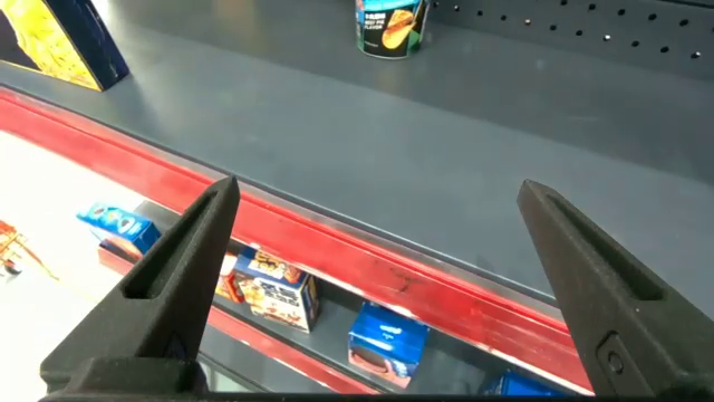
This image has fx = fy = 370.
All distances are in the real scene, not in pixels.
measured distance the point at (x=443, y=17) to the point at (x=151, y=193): 0.343 m.
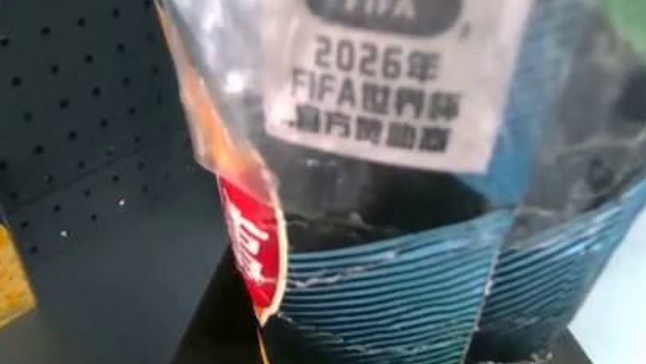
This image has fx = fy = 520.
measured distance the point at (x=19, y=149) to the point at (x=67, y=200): 0.053 m.
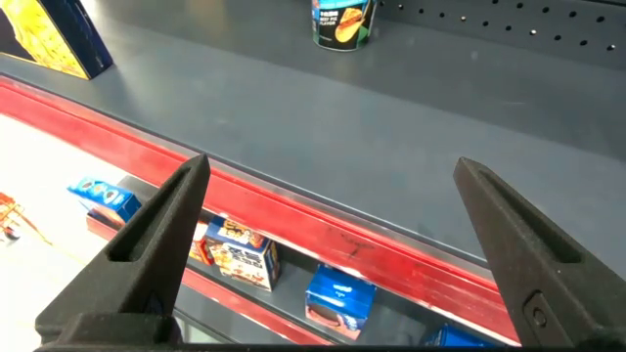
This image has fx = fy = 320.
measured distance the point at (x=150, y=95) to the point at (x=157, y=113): 0.031 m.
